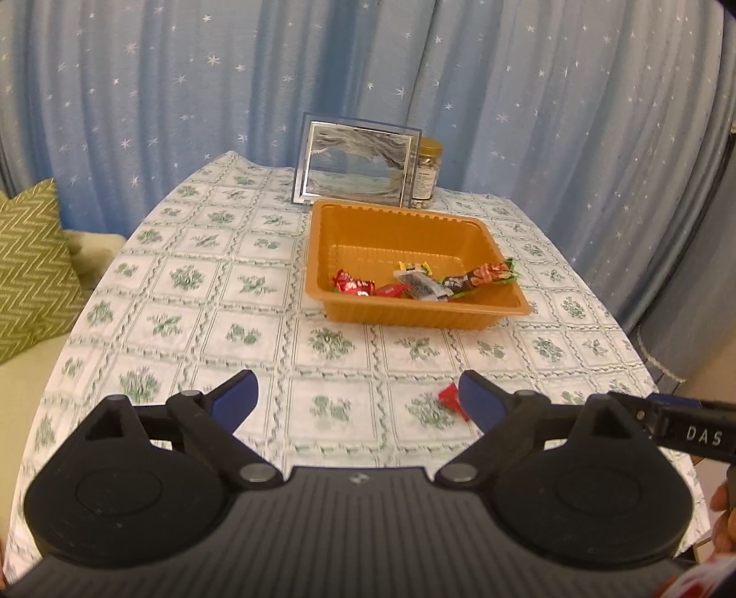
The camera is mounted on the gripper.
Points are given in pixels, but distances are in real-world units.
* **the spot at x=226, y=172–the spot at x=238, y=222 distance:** 22.3 cm.
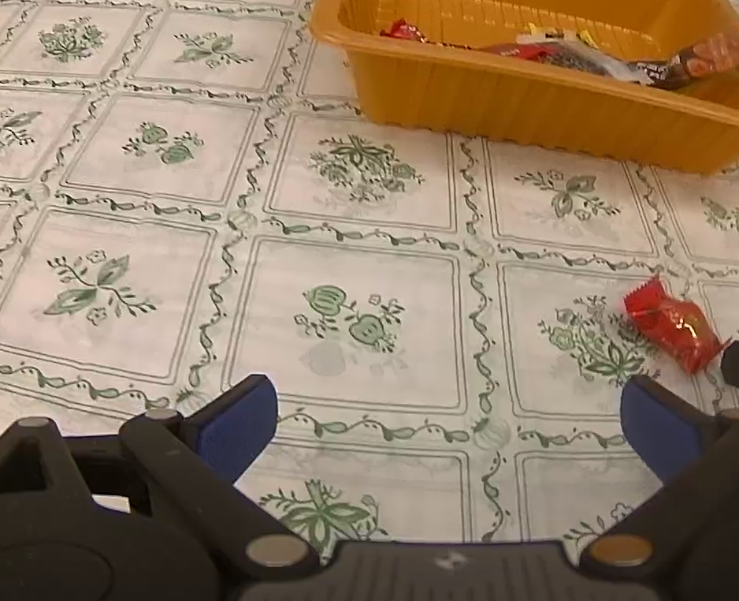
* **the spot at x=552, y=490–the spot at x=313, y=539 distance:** 8.1 cm.
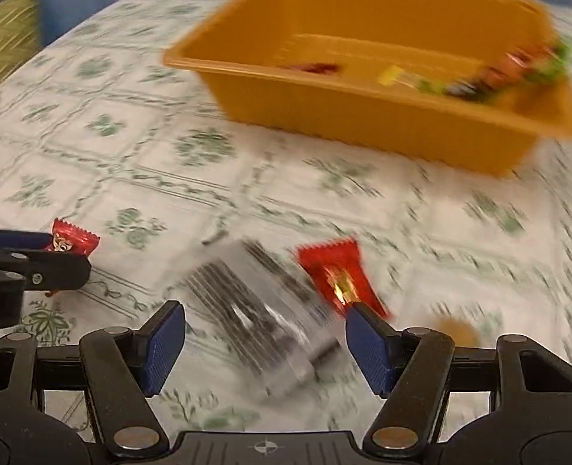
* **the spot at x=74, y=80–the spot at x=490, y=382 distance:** 45.8 cm.
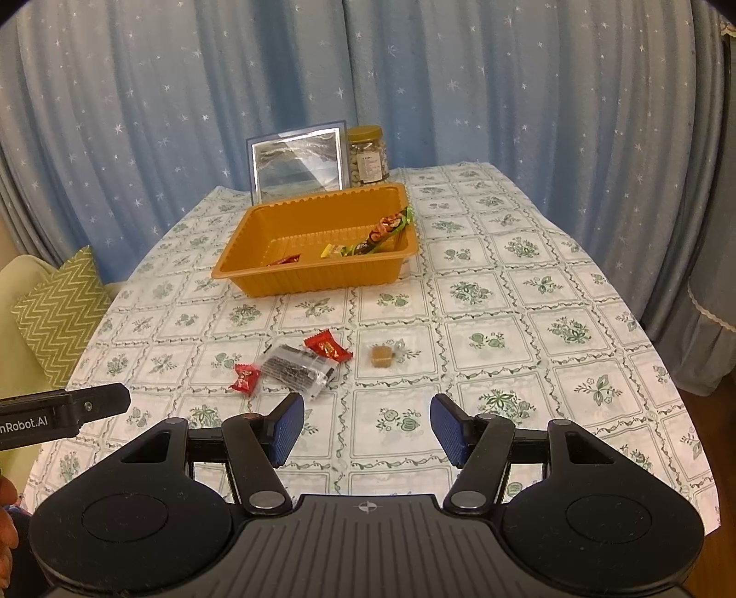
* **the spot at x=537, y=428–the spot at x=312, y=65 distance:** 84.0 cm.
